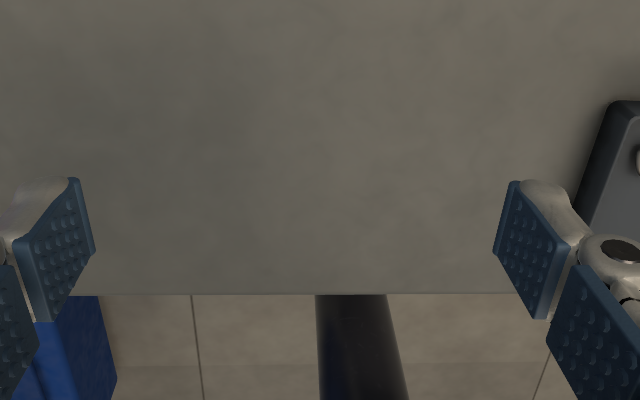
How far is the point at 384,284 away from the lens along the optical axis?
52.2 cm

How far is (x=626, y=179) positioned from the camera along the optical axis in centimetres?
46.7

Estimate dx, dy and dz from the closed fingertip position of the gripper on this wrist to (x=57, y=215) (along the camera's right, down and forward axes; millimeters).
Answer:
(-53, 0, -20)

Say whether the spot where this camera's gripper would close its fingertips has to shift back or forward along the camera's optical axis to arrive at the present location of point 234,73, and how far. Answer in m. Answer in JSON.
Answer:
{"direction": "forward", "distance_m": 0.265}

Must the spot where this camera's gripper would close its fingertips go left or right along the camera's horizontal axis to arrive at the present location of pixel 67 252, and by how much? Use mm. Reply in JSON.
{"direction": "left", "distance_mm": 52}

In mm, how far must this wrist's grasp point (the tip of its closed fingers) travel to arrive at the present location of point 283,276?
379

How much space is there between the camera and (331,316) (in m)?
0.77

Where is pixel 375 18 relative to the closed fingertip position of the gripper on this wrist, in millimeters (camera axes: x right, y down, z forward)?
(46, -135, 248)

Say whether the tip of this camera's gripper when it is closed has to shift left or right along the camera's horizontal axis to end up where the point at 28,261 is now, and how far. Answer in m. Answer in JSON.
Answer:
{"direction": "left", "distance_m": 0.054}

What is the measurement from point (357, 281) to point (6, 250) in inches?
16.78

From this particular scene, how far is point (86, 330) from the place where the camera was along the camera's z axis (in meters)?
1.46

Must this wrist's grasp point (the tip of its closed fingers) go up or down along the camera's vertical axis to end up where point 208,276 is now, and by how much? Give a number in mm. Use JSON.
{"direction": "down", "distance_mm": 69}

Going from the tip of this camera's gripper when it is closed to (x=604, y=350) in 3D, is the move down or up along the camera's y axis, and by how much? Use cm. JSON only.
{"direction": "down", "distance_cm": 2.4}

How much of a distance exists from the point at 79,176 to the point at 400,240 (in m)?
0.28

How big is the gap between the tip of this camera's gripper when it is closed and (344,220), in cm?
34.2

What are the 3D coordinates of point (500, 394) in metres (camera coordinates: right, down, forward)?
(0.658, 0.709, 1.954)

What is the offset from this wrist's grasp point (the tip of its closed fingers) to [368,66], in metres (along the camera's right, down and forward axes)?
(0.042, -0.105, 0.267)

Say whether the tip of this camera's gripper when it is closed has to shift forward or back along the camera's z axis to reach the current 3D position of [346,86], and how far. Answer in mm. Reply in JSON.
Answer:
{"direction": "forward", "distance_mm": 274}

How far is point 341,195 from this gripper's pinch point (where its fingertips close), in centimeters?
32.7

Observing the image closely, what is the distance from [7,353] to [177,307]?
1641 millimetres
